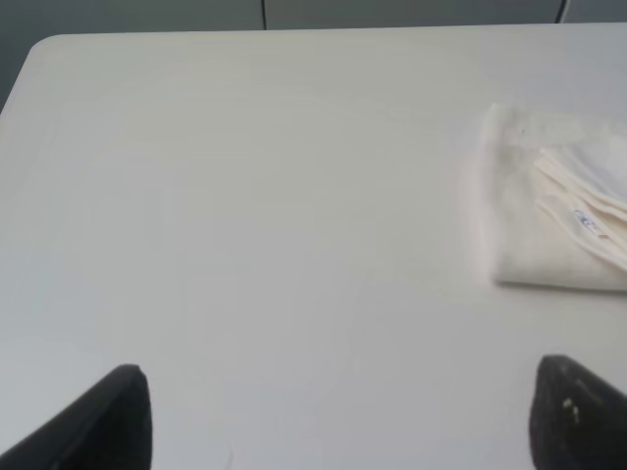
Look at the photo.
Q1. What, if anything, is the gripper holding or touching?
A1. The gripper isn't holding or touching anything.

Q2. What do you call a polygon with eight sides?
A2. A polygon with eight sides is called an octagon.

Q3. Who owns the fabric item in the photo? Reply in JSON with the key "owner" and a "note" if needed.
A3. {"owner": null, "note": "The photo can't show who owns it."}

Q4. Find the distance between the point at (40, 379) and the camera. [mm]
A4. ~407 mm

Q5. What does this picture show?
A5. A mostly bare white tabletop seen from above, with a folded piece of off-white fabric near the right edge and two dark gripper fingertips at the bottom corners.

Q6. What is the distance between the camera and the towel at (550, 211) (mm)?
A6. ~477 mm

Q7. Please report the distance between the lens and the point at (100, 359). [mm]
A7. ~416 mm

